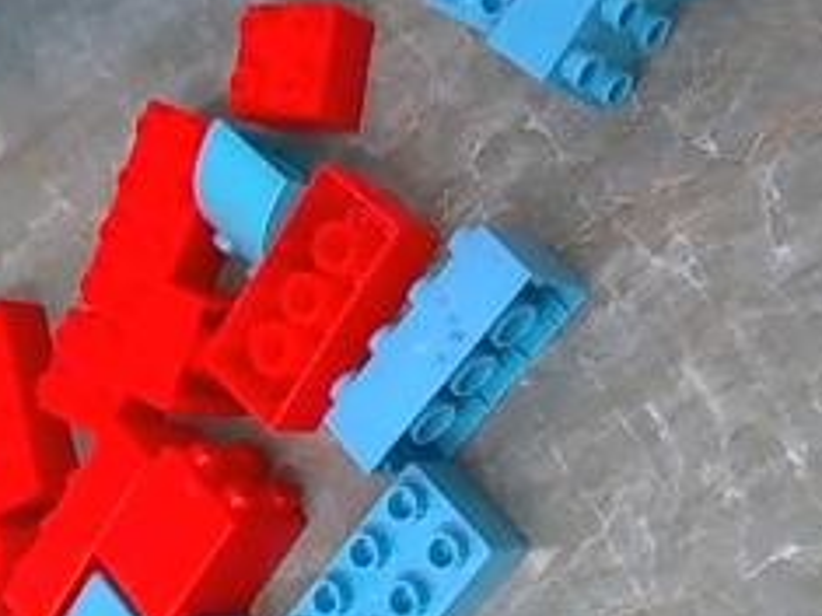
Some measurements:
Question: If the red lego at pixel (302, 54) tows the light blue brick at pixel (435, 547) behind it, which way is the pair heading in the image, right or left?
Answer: left

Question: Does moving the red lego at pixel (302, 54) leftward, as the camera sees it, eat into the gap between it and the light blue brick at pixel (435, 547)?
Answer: no

